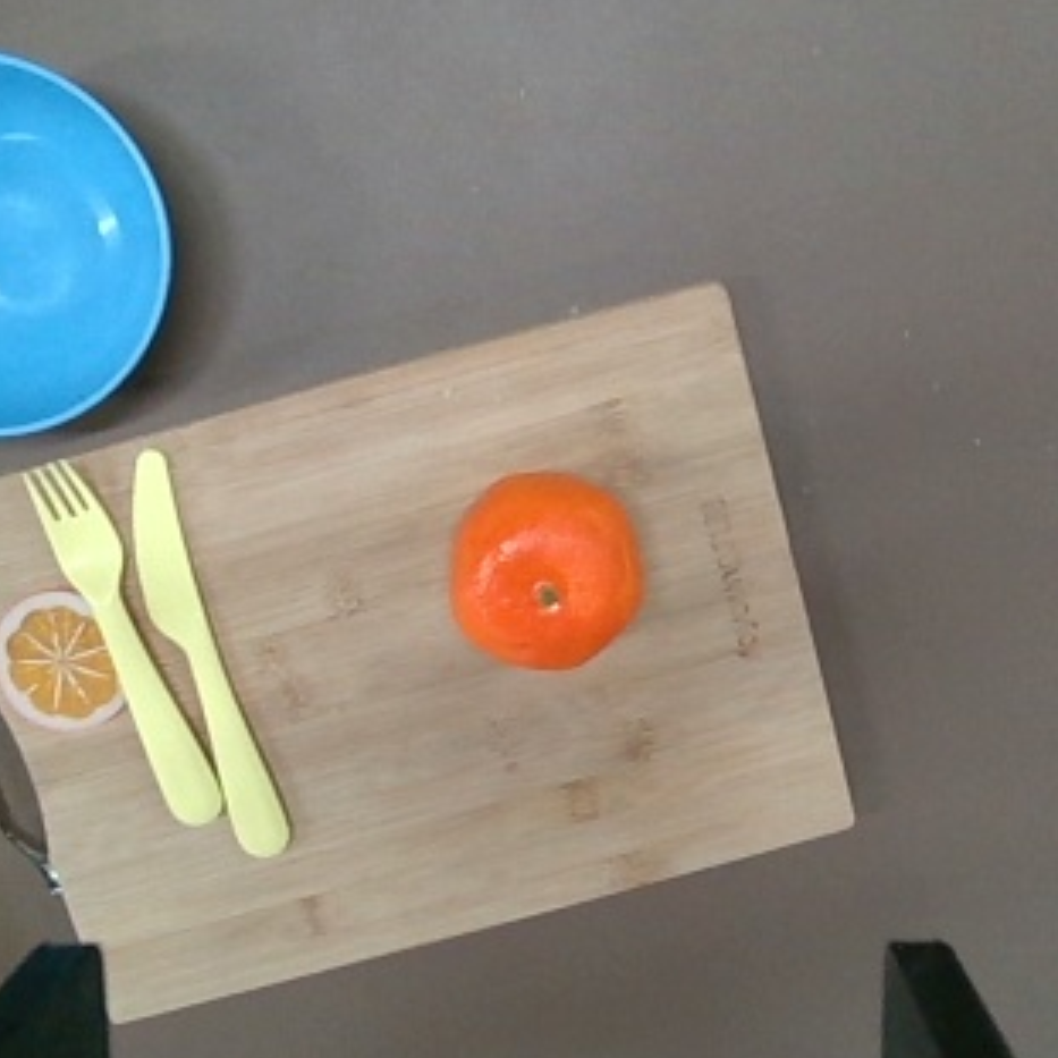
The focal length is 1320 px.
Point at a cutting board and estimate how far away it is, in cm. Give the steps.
Pixel: (471, 790)
Edge pixels: (21, 757), (791, 555)
Size in pixels = √((791 − 21)² + (757 − 555)²) = 796 px
True size ≈ 32.3 cm
Depth = focal length × true size / size in pixels = 1320 × 32.3 / 796 = 53.6 cm
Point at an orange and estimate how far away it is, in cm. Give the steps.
Pixel: (546, 552)
Edge pixels: (546, 474), (546, 668)
Size in pixels = 668 − 474 = 194 px
True size ≈ 7.1 cm
Depth = focal length × true size / size in pixels = 1320 × 7.1 / 194 = 48.3 cm
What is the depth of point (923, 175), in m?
0.526
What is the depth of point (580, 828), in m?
0.551
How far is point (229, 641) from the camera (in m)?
0.530
